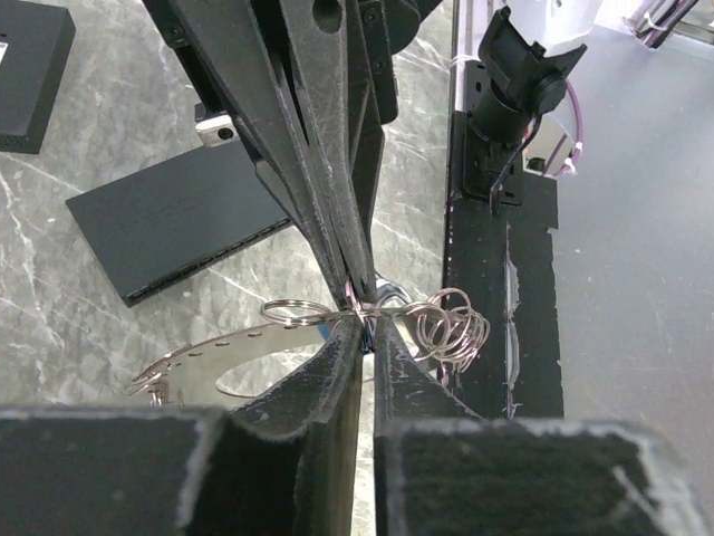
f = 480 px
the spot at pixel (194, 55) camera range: 17 cm
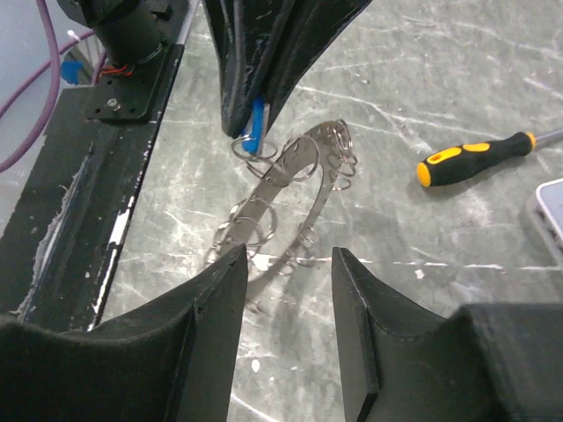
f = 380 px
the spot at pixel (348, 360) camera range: 10 cm
